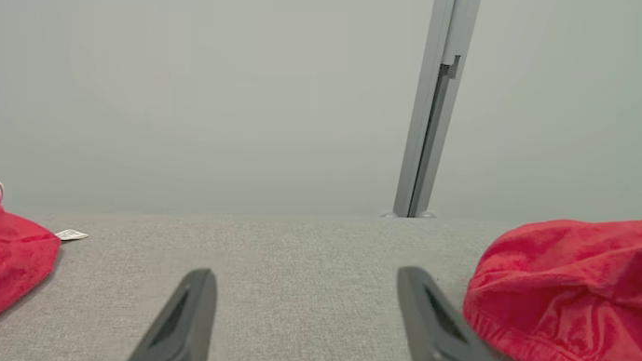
the point at <164, 112> camera distance: 677 millimetres
the point at <484, 0> to the point at <441, 53> straight line: 91 millimetres
the point at <634, 145> → the point at <195, 73> length: 746 millimetres
distance camera to the point at <441, 53>: 714 millimetres
the point at <78, 123> range from camera: 664 millimetres
closest to lens, the point at <634, 145> or the point at <195, 73>: the point at <195, 73>
